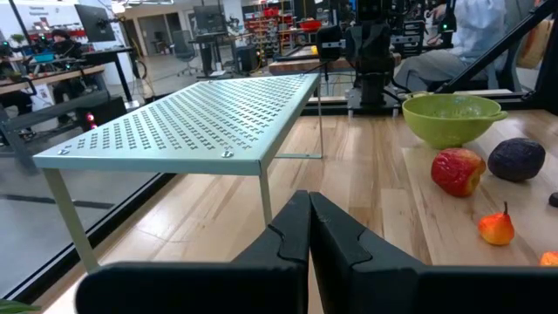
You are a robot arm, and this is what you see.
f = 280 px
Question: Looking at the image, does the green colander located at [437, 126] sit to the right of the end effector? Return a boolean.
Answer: True

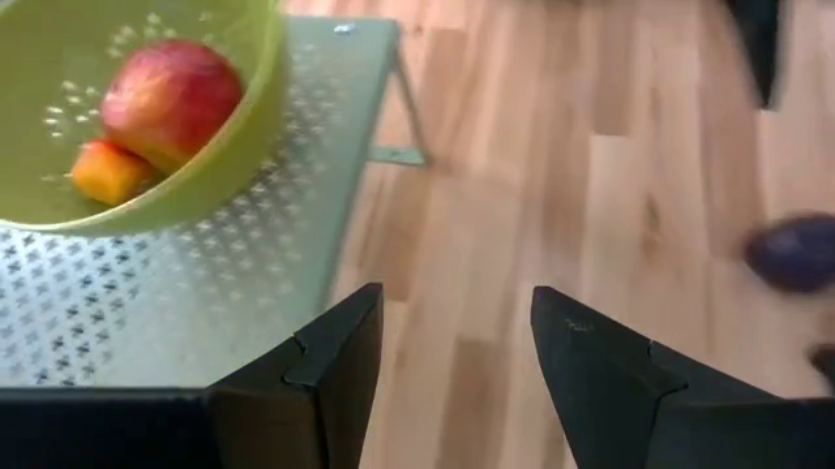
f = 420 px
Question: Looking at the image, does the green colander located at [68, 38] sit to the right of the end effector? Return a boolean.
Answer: False

